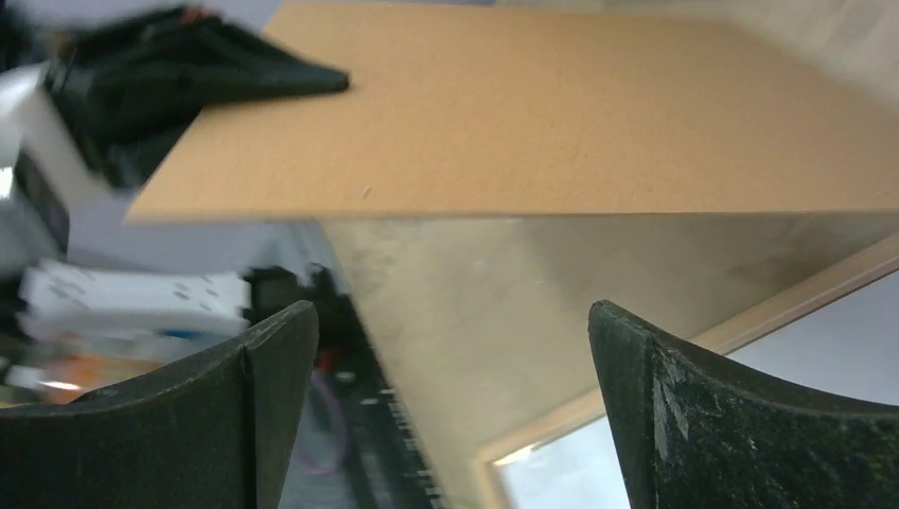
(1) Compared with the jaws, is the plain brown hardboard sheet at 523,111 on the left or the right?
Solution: right
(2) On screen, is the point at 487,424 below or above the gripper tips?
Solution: below
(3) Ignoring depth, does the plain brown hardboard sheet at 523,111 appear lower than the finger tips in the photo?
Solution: no
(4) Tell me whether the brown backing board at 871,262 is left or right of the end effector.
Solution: right
